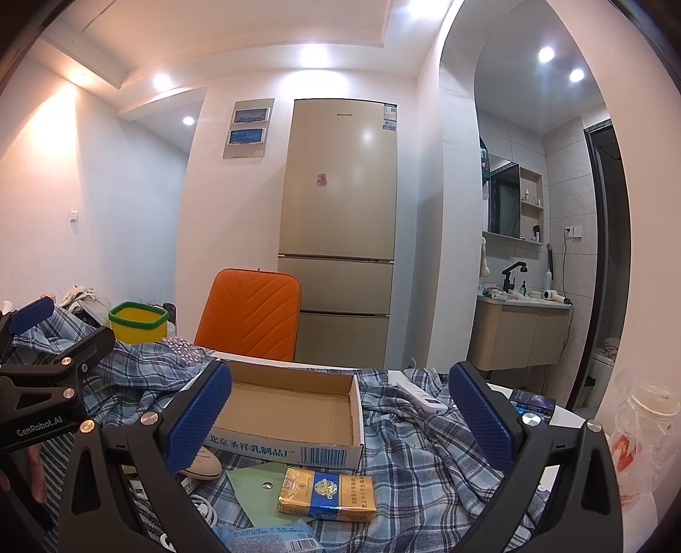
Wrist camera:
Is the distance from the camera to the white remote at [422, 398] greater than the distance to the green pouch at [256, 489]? Yes.
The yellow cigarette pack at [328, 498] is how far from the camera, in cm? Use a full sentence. Relative to the camera, the yellow cigarette pack at [328, 498] sits at a depth of 17.6cm.
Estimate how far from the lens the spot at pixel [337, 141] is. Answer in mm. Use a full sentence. From the viewpoint of this photo, the spot at pixel [337, 141] is 1097mm away.
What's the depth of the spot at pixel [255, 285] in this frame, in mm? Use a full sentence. The spot at pixel [255, 285] sits 765mm from the camera.
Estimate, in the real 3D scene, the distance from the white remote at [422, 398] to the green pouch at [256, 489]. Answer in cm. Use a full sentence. Going straight from the white remote at [422, 398] to the green pouch at [256, 489] covers 27.4cm.
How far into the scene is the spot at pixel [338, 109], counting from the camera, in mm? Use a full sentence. Relative to the camera, the spot at pixel [338, 109] sits at a depth of 1075mm.
